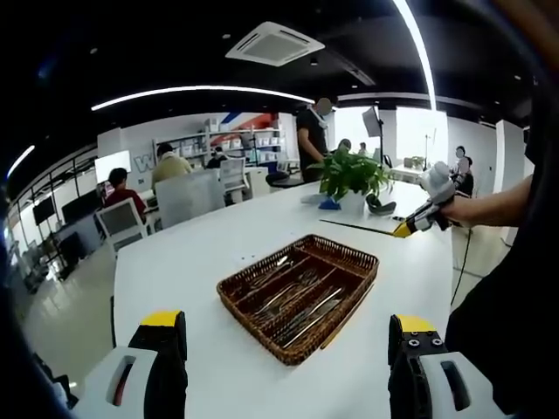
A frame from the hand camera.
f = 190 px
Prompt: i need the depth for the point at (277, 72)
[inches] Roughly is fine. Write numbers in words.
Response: one hundred twelve inches

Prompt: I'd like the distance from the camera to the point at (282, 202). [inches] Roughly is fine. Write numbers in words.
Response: forty-five inches

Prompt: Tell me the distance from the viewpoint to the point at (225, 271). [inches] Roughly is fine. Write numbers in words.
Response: twenty-one inches

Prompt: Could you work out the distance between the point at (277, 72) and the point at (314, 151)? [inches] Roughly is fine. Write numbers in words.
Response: one hundred twelve inches

